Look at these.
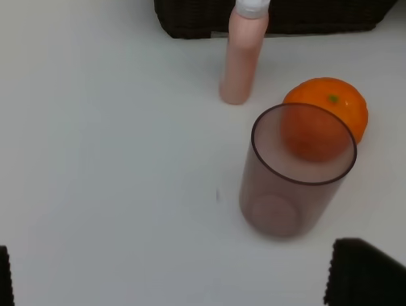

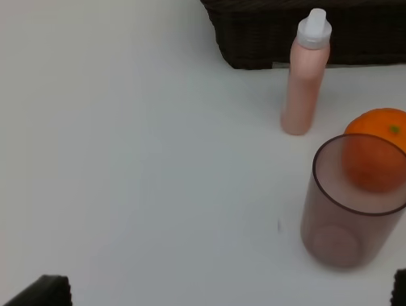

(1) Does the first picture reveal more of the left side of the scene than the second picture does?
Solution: No
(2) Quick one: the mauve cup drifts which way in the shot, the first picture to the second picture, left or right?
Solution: Right
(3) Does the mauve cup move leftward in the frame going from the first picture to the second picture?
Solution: No
